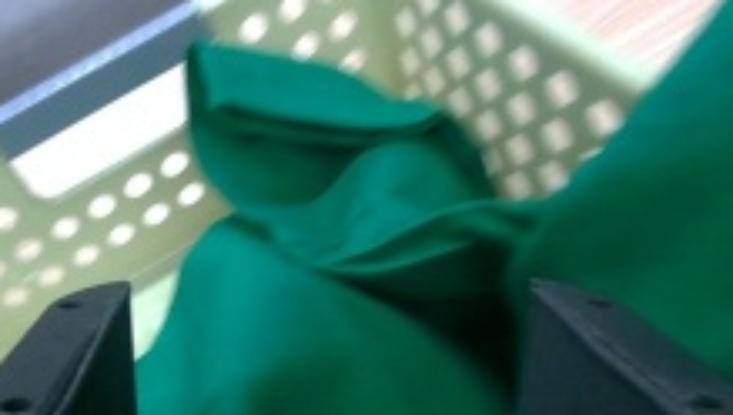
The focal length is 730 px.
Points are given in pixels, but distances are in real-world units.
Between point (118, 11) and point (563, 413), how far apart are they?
1918 mm

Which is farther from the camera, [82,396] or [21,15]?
[21,15]

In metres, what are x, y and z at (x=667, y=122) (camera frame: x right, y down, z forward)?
(0.049, -0.014, 0.129)

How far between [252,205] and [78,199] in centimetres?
7.3

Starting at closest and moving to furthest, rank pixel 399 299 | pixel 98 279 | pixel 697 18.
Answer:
pixel 399 299, pixel 98 279, pixel 697 18

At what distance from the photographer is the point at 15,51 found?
1.804 m

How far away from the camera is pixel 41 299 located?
0.254 m

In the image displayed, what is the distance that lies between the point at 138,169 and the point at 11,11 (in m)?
1.993

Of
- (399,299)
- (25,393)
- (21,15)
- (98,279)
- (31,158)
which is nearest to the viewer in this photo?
(25,393)

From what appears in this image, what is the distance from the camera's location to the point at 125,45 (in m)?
0.230

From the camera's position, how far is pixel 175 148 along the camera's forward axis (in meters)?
0.254

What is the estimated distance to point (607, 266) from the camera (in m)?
0.131

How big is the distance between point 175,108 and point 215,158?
14.4cm

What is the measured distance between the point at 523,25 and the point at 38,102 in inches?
5.71

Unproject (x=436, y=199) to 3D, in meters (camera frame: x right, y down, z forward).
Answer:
(0.019, -0.002, 0.211)

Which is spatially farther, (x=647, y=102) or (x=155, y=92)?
(x=155, y=92)

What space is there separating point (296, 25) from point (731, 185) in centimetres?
16.4

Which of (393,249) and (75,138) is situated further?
(75,138)

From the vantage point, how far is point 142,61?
9.14 inches

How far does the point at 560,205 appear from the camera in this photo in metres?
0.134

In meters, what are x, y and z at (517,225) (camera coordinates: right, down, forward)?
(0.033, 0.004, 0.167)

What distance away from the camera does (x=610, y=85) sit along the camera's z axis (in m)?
0.180

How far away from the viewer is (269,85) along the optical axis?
211 millimetres
